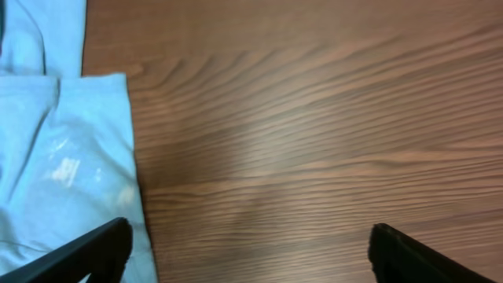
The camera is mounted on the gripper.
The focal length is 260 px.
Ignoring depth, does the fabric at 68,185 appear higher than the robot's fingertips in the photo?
yes
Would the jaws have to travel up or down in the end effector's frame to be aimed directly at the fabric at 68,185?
down
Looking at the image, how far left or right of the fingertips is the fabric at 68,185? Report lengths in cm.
left: 15.9 cm
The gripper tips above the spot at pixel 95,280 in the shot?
yes
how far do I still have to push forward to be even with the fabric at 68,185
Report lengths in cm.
11.0 cm
